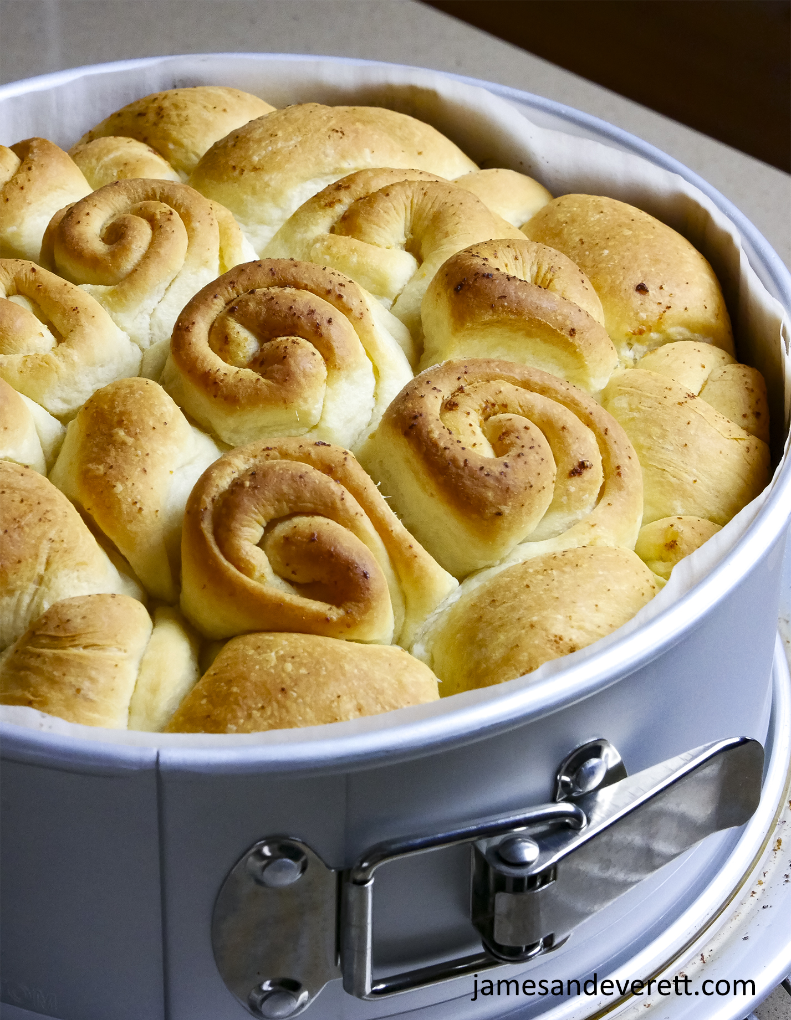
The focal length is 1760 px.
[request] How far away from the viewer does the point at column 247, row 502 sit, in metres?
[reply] Approximately 0.375 metres.
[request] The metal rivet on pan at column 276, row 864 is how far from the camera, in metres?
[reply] Approximately 0.336 metres.
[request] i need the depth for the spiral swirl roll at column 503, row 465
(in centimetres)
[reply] Approximately 38.6 centimetres.
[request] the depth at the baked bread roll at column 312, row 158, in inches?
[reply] Approximately 18.8 inches.
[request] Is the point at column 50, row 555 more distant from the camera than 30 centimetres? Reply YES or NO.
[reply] YES.
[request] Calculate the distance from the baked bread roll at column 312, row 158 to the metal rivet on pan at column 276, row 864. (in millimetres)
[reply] Approximately 215 millimetres.
